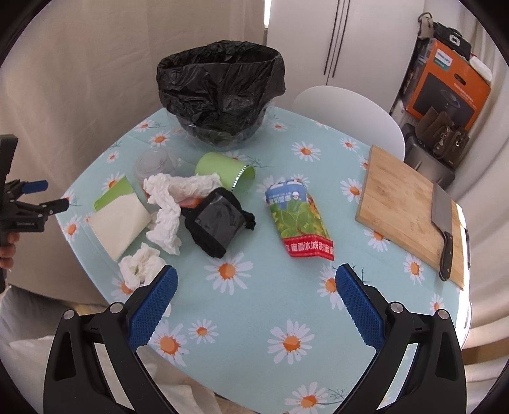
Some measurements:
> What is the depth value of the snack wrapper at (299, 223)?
0.257 meters
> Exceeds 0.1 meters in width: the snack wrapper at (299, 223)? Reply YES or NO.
NO
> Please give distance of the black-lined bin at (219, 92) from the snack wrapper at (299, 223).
0.221 meters
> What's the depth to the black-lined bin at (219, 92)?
0.249 meters
